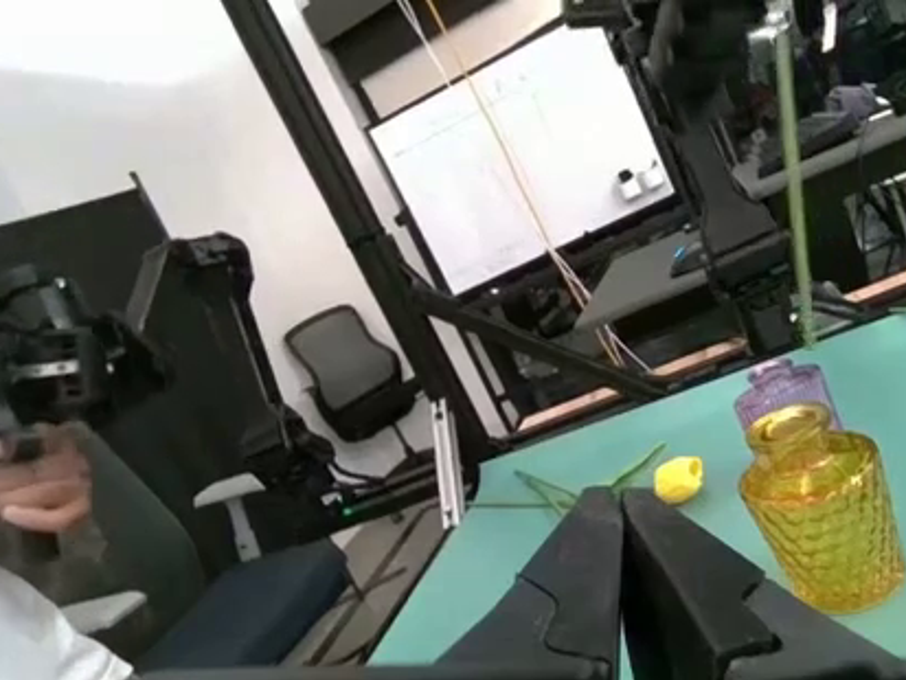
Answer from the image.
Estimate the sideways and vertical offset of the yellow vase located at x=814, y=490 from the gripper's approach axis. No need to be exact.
Right 5 inches and down 5 inches.
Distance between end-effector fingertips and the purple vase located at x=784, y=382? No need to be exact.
17 inches.
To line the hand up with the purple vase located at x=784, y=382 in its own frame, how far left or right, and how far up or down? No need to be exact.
Right 6 inches and down 4 inches.
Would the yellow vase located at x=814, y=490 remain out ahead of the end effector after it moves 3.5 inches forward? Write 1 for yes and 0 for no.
1
